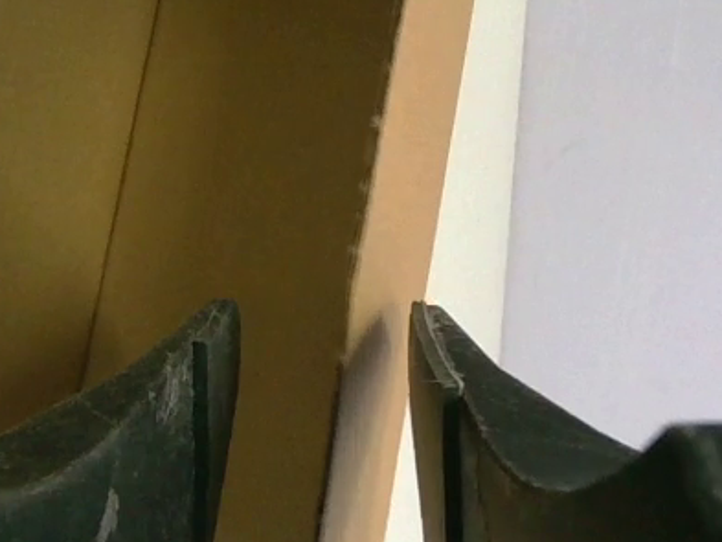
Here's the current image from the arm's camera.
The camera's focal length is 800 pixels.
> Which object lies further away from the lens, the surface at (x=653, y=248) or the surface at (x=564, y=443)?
surface at (x=653, y=248)
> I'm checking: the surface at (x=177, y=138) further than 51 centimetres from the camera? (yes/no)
no
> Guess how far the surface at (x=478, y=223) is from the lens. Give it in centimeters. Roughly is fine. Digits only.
56
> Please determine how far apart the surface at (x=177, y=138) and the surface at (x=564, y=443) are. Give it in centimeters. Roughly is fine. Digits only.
16
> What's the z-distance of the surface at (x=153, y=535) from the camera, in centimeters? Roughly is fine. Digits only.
9
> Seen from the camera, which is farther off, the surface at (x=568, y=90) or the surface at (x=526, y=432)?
surface at (x=568, y=90)
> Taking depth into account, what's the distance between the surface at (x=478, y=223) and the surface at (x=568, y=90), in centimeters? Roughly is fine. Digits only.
12
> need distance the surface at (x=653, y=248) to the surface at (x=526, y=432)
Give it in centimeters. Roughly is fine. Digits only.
54
